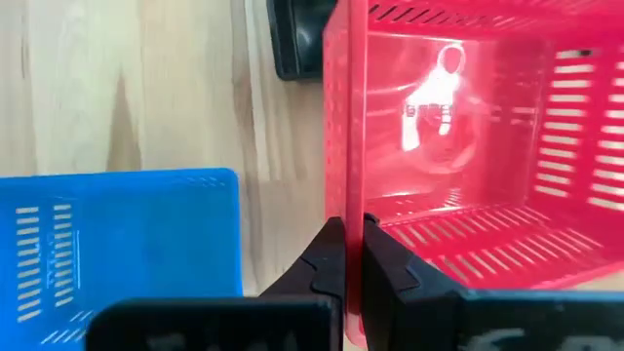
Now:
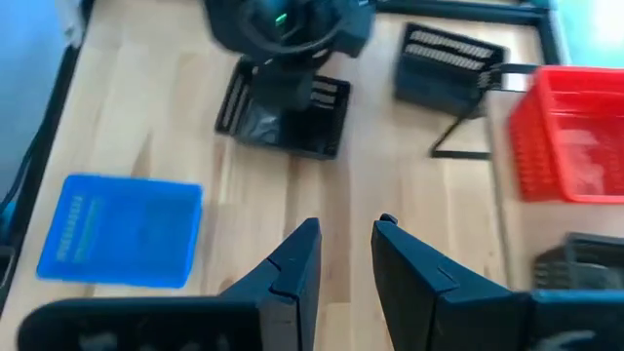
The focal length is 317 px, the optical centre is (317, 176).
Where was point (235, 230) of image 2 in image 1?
[293, 219]
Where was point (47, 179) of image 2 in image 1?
out of view
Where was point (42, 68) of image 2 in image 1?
out of view
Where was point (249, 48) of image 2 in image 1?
moved
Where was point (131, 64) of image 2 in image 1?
out of view
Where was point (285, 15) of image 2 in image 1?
moved
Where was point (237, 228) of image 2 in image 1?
[296, 216]
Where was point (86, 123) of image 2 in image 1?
[8, 75]
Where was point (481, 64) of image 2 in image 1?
out of view
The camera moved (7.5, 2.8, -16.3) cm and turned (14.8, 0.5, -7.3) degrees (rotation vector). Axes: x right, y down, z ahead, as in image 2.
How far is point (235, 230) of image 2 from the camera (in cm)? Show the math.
Same point in image 1: (293, 219)
Lens distortion: small
With the camera's turn undone = (293, 219) rotated by (-14.8, -0.5, 7.3) degrees = (277, 303)
Parallax in y = 303 - 230 = 73 px
Pixels from centre = 303 - 176 = 127 px
Depth = (focal length · move down - pixels from centre · move ahead) / parallax = (317 · 2.8 - 127 · (-16.3)) / 73 = (887.6 - (-2070.1)) / 73 = 2957.7 / 73 = 40.5 cm
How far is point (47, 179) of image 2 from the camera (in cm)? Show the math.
Same point in image 1: out of view, so can't triangulate
Depth by eye ≈ 40.4 cm
